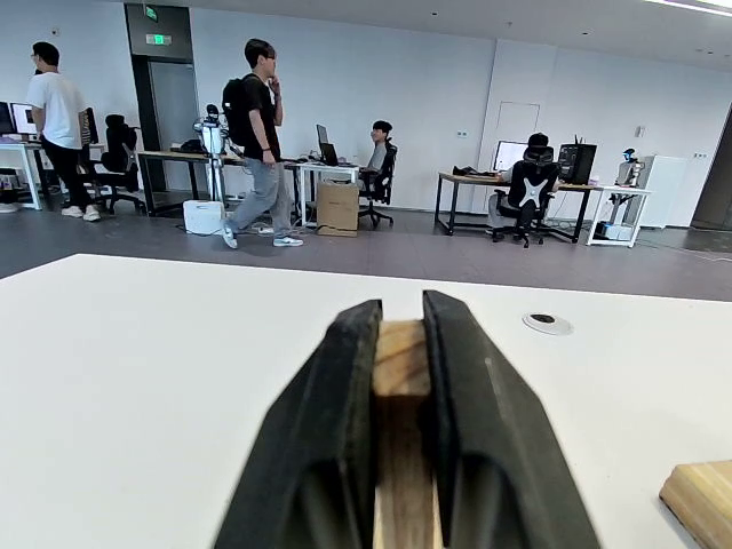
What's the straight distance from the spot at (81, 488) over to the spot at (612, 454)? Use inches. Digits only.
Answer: 13.0
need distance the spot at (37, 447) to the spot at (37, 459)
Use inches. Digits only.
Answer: 0.4
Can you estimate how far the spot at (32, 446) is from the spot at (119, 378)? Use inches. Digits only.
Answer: 2.8
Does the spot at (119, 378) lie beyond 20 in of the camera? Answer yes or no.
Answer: No.
